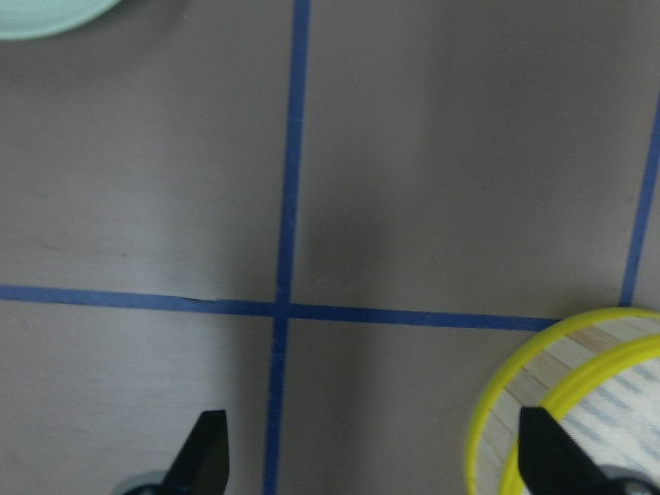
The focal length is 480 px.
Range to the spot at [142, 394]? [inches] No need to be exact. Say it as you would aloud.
twelve inches
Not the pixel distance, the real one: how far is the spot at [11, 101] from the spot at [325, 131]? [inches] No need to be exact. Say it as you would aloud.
seven inches
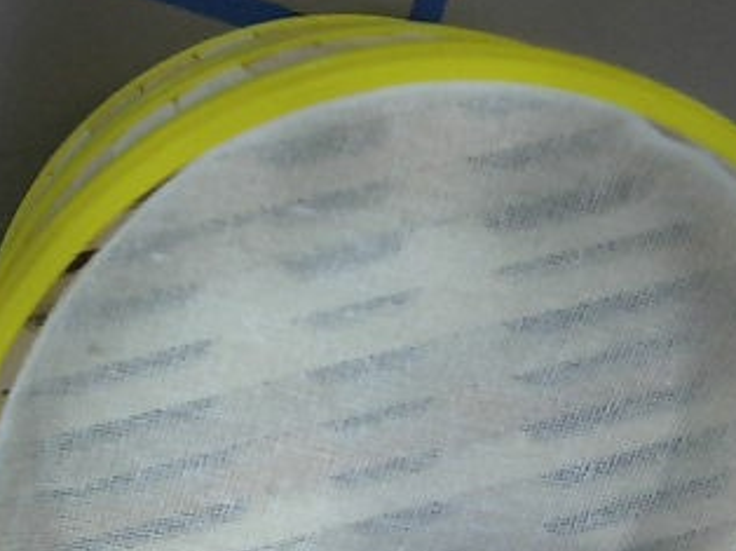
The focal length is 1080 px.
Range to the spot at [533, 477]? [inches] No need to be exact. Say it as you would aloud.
eleven inches
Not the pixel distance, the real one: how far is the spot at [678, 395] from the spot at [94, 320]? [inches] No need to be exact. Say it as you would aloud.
six inches
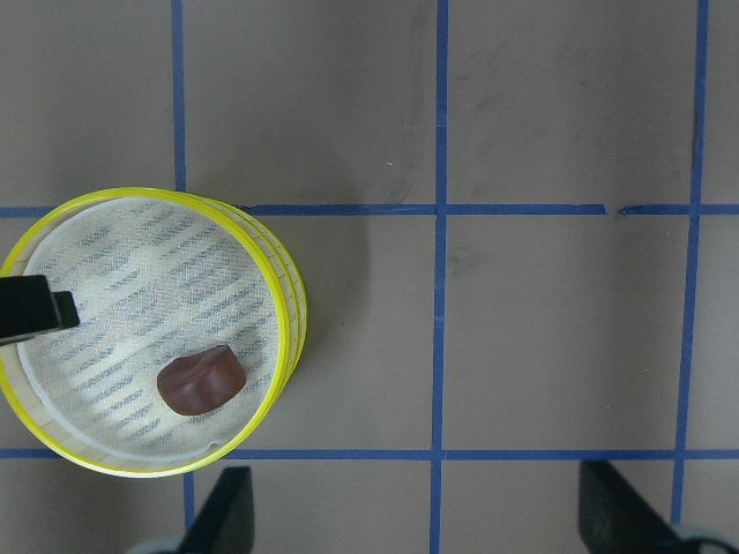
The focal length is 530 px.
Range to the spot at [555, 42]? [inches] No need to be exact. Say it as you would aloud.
nineteen inches
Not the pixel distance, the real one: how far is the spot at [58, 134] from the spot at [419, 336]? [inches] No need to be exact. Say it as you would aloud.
fifteen inches
